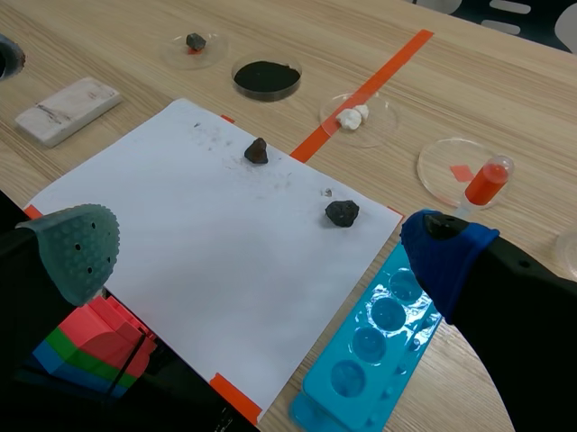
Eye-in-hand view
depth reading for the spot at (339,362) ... 236mm
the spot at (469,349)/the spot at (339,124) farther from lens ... the spot at (339,124)
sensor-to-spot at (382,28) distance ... 532mm
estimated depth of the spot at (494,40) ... 514mm
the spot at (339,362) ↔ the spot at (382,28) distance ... 495mm
